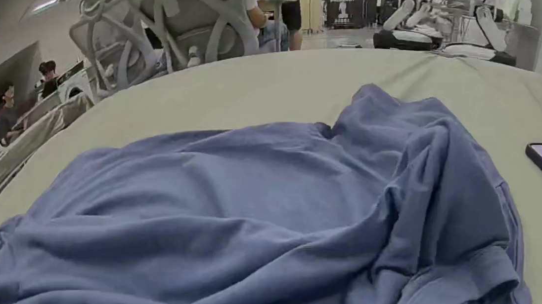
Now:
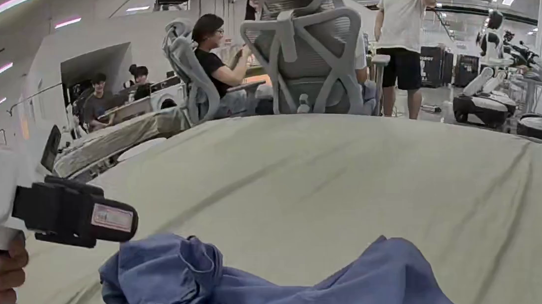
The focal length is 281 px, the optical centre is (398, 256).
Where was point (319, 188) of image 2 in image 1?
[164, 133]
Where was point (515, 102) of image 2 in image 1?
[441, 34]
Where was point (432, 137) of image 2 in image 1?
[316, 60]
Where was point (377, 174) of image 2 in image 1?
[230, 104]
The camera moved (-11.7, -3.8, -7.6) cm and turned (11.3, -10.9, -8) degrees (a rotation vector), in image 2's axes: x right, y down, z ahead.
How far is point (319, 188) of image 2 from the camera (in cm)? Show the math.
Same point in image 1: (164, 133)
Lens distortion: too large to triangulate
Depth ≈ 45.0 cm
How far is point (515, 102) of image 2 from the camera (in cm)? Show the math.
Same point in image 1: (441, 34)
Lens distortion: too large to triangulate
Depth ≈ 326.3 cm
